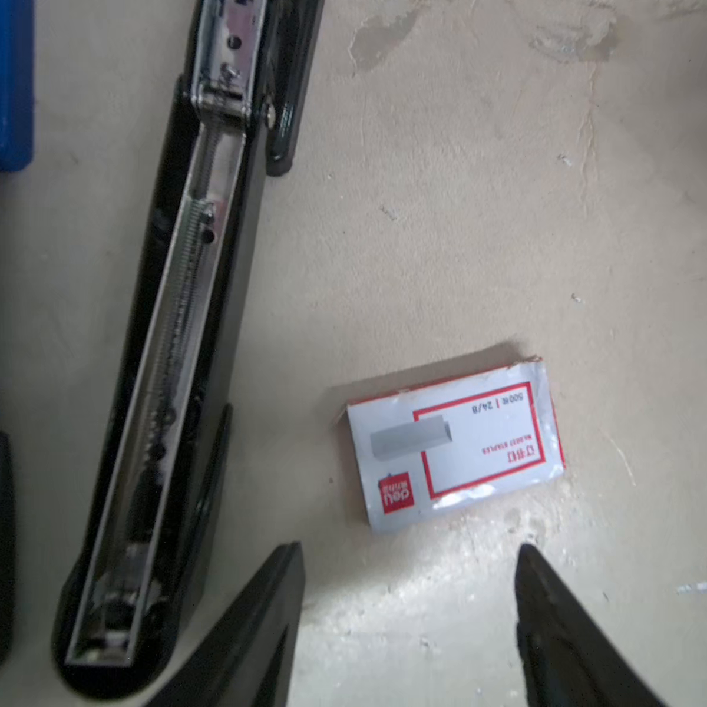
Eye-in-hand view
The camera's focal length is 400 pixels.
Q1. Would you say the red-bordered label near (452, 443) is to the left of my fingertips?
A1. No.

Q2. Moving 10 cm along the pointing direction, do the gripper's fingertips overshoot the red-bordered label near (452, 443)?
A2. Yes.

